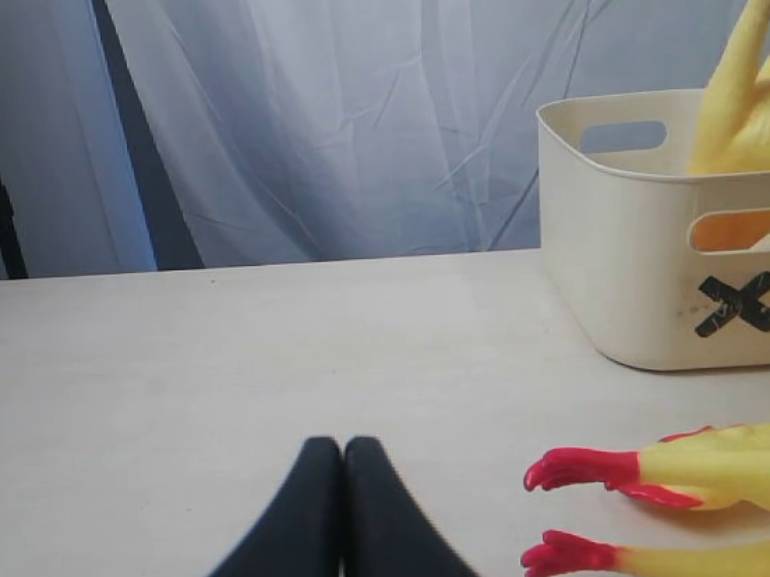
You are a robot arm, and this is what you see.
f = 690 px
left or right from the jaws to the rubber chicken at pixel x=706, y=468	Right
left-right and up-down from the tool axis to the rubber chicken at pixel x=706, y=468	18.8 centimeters right, then 13.4 centimeters down
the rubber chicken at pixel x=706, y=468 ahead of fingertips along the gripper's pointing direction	20.4 centimeters
